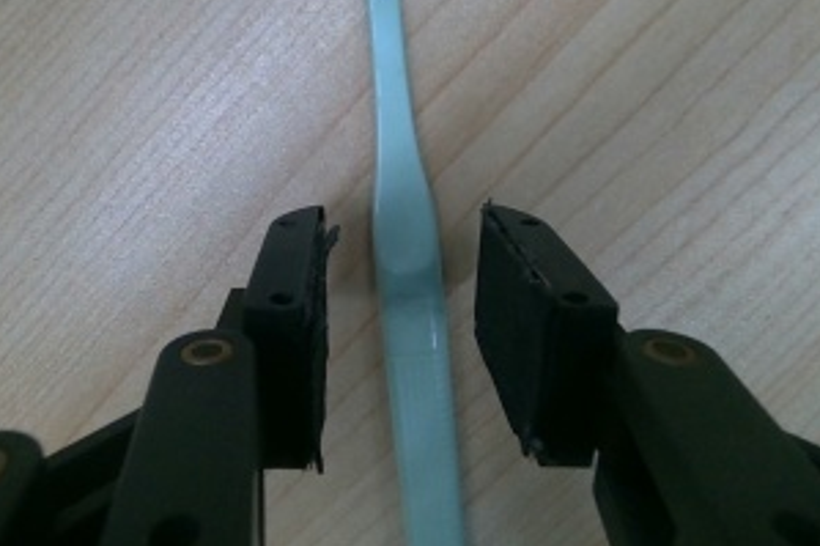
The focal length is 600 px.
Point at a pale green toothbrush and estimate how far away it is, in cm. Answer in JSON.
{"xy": [407, 234], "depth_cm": 11.3}
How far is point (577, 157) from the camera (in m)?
0.112
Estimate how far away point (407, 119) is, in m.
0.109
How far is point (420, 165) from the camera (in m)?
0.110
